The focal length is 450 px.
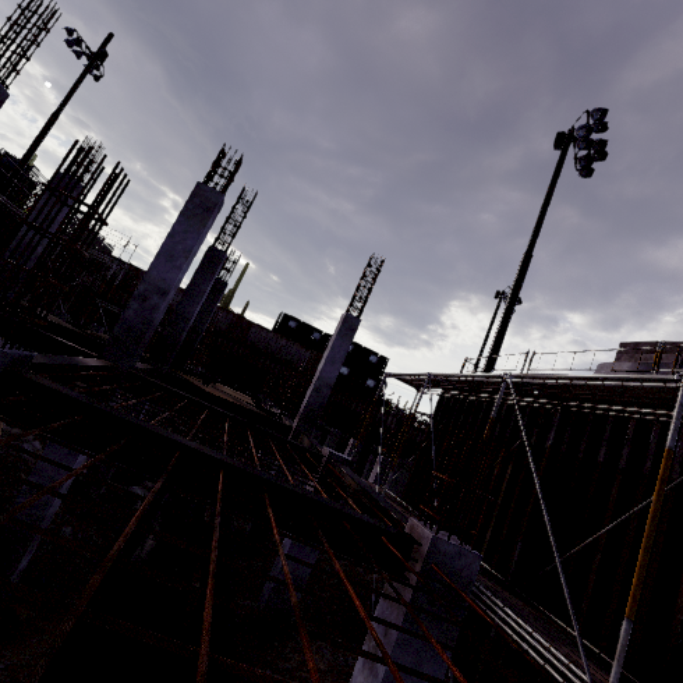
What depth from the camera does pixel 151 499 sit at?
2872 mm

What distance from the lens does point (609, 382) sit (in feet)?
23.5

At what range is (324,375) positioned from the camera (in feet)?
48.4

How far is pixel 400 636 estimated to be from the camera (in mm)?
4622

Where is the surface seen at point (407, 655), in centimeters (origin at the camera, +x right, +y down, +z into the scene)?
(64, 301, 462)

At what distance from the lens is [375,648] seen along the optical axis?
4.87 m

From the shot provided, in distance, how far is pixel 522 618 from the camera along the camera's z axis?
7420 millimetres

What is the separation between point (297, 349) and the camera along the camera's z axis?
1650 inches

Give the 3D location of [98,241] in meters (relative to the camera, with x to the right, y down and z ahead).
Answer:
(-18.65, -7.74, 33.27)

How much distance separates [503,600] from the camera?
26.7ft

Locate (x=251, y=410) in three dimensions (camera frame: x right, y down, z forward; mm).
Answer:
(-2873, 2132, 14422)

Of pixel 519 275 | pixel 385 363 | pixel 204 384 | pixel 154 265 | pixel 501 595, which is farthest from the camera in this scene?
pixel 385 363

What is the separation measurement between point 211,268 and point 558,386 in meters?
10.4

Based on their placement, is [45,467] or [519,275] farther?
[519,275]

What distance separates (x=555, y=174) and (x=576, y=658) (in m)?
15.8

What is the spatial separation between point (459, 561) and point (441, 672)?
1021 mm

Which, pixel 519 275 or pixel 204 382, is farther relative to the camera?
pixel 519 275

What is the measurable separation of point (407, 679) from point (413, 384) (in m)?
13.0

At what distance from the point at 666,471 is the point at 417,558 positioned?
3468 mm

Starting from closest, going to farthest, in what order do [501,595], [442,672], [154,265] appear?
[442,672]
[501,595]
[154,265]

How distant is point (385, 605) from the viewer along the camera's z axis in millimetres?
5043

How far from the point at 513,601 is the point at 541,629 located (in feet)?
3.48

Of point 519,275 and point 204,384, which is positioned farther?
point 519,275
